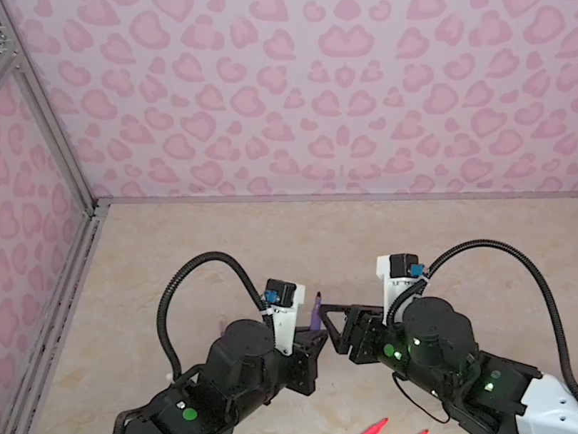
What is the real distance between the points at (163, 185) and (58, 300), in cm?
33.9
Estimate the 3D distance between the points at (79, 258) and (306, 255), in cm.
49.9
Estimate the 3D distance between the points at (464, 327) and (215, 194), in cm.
82.9
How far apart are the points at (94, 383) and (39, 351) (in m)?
0.162
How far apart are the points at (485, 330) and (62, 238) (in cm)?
91.6
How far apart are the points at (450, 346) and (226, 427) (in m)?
0.255
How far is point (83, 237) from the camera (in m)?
1.221
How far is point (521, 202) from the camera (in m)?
1.230
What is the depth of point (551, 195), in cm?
125.9
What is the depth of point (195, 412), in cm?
57.2
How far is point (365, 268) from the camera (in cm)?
110.7
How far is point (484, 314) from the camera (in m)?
1.036
